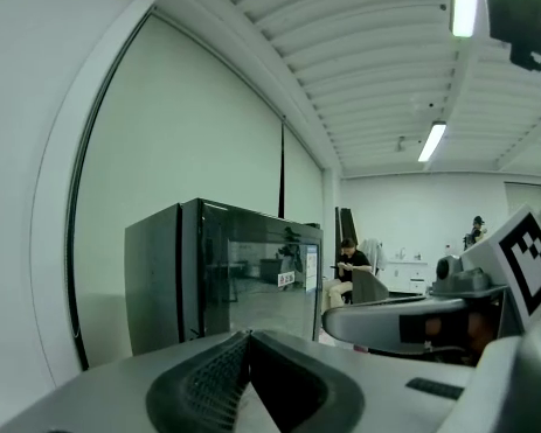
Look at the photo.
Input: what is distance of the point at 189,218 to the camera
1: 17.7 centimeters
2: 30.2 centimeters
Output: 1: 17.7 centimeters
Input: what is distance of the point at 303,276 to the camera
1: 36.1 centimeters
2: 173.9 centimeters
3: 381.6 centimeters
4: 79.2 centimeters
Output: 1: 36.1 centimeters
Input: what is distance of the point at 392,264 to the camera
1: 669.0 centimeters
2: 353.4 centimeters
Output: 2: 353.4 centimeters
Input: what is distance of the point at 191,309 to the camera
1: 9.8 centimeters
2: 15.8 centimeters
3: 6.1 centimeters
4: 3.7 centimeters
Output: 2: 15.8 centimeters
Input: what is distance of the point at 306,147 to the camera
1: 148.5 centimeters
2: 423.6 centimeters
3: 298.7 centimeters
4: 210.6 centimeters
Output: 3: 298.7 centimeters
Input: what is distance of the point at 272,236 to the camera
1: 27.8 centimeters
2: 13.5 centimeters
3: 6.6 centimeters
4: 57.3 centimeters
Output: 1: 27.8 centimeters
